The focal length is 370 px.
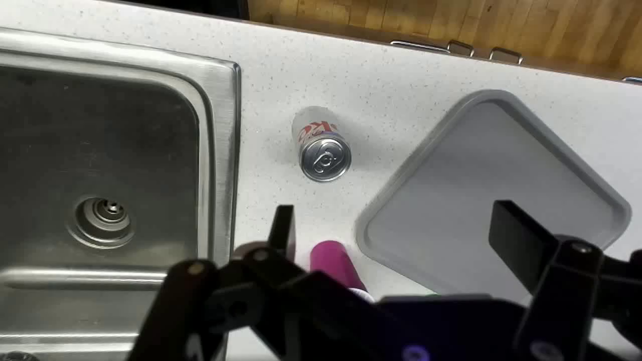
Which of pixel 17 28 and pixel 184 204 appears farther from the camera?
pixel 184 204

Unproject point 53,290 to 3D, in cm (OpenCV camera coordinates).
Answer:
(-48.1, 19.5, 65.8)

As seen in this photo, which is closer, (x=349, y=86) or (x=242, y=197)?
(x=349, y=86)

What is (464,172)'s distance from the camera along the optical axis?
0.541 meters

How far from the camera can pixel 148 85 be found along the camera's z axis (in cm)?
43.3

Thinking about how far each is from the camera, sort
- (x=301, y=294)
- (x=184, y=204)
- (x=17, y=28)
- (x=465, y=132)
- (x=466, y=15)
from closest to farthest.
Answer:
(x=301, y=294) < (x=17, y=28) < (x=465, y=132) < (x=184, y=204) < (x=466, y=15)

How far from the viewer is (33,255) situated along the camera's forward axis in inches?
25.95

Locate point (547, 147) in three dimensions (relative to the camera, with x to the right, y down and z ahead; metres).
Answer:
(0.326, -0.049, 0.536)

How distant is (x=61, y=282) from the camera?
66.2cm

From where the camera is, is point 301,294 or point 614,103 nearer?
point 301,294

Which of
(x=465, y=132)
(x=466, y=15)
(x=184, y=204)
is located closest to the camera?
(x=465, y=132)

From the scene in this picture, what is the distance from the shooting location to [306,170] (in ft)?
1.237

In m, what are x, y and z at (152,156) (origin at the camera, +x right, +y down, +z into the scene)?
(-0.280, -0.040, 0.606)

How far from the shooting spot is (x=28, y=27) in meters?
0.388

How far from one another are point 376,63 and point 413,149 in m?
0.131

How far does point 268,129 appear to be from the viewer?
0.469m

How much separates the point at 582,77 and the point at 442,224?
0.277 meters

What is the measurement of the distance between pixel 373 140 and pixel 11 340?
651mm

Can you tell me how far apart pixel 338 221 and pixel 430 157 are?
16.3cm

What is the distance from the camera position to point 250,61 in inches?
16.88

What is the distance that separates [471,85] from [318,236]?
0.982 ft

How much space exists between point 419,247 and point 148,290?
0.495m

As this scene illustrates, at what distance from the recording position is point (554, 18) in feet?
4.971
